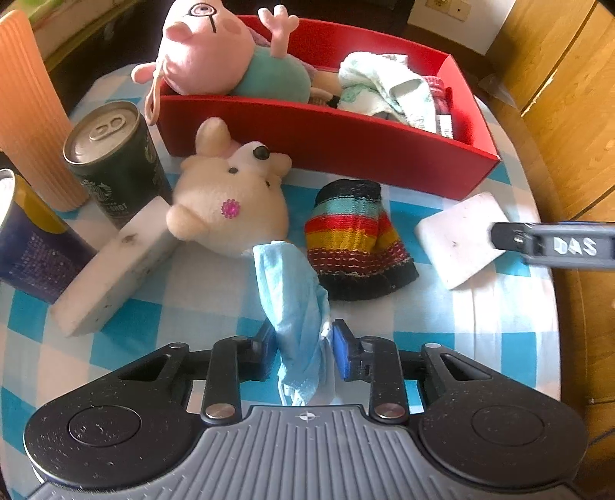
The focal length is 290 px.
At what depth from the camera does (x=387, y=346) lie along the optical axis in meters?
0.093

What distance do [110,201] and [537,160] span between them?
3.032ft

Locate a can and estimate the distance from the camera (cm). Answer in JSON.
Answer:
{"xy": [115, 162], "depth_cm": 12.4}

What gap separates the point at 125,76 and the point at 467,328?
0.485m

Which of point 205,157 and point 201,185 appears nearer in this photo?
point 201,185

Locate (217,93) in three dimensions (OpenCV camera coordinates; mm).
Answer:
(-64, -120, 174)

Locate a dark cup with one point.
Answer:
(27, 239)

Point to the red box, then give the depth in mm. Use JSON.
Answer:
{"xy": [327, 150], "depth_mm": 212}

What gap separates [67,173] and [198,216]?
135 mm

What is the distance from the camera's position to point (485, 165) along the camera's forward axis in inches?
7.63

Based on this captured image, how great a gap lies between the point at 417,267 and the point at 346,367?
0.144 metres

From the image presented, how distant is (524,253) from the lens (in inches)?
5.34

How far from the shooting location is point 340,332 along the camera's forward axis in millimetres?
121

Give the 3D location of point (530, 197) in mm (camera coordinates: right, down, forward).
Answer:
(277, -78, 269)

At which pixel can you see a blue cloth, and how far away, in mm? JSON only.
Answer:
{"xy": [292, 292], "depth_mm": 134}

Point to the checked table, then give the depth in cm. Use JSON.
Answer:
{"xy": [481, 327], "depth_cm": 20.4}

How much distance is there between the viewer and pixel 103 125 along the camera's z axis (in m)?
0.124

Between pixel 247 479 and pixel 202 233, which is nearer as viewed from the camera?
pixel 247 479

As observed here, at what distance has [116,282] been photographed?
0.431ft

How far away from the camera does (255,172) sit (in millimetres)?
171

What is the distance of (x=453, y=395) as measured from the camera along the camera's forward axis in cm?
6.2

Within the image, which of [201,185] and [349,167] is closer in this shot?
[201,185]

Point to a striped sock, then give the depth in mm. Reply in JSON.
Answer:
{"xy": [354, 239], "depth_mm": 185}
